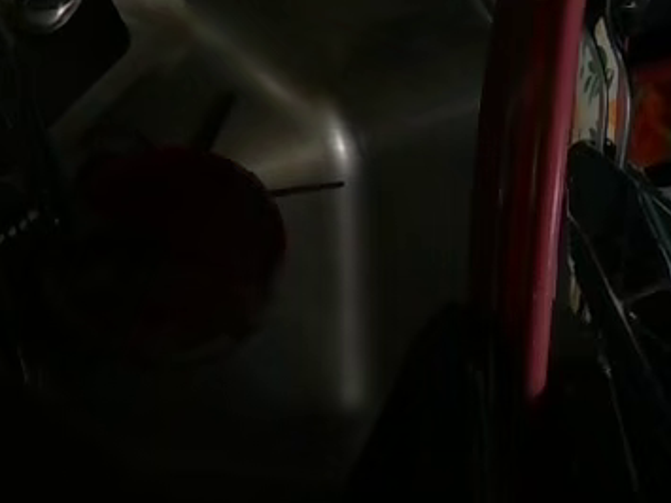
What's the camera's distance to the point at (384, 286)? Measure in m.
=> Roughly 0.616 m
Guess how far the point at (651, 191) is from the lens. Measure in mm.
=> Roughly 153 mm
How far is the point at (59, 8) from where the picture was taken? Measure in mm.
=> Roughly 412 mm
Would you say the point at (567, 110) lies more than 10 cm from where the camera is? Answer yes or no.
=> No
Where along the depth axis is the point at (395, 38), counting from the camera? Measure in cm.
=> Roughly 56.2 cm
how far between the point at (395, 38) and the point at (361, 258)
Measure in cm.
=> Roughly 17.8 cm
